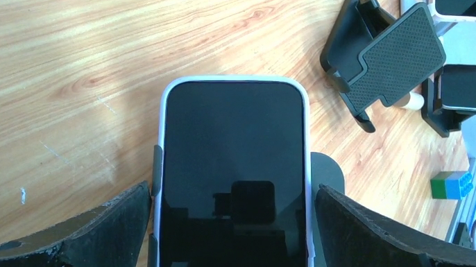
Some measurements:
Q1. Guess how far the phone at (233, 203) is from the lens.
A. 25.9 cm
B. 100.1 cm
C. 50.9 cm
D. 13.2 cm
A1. D

